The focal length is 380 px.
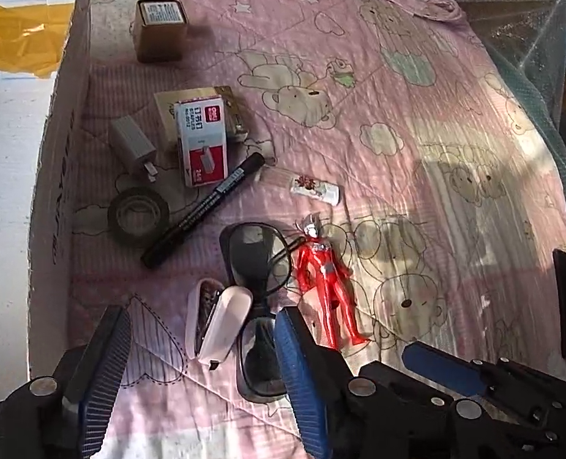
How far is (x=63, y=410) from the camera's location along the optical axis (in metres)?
0.066

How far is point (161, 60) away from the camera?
34.5 centimetres

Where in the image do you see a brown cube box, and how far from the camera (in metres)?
(160, 30), 0.310 metres

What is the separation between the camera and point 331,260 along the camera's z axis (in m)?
0.329

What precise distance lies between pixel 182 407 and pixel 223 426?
0.034 m

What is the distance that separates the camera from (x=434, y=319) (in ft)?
1.182

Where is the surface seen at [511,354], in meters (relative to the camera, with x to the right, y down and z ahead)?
(0.300, 0.156, 0.396)

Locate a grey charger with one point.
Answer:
[134, 145]

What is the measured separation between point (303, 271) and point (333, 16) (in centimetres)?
39.2

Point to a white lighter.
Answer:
[316,189]

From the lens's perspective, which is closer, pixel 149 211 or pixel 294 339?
pixel 294 339

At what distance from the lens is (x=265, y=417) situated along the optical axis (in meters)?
0.264

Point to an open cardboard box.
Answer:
(64, 121)

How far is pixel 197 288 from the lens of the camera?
0.916ft

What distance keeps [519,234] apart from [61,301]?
56.6cm

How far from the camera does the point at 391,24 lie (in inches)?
21.71

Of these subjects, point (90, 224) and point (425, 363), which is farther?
point (90, 224)

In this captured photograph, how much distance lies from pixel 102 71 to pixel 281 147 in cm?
19.2

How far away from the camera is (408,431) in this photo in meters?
0.072

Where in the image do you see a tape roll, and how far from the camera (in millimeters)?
(139, 216), 278 millimeters

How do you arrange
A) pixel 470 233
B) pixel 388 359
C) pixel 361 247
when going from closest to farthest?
pixel 388 359
pixel 361 247
pixel 470 233

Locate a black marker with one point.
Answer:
[202, 209]

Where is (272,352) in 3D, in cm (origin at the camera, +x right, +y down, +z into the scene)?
(-0.6, 9.6, 28.3)
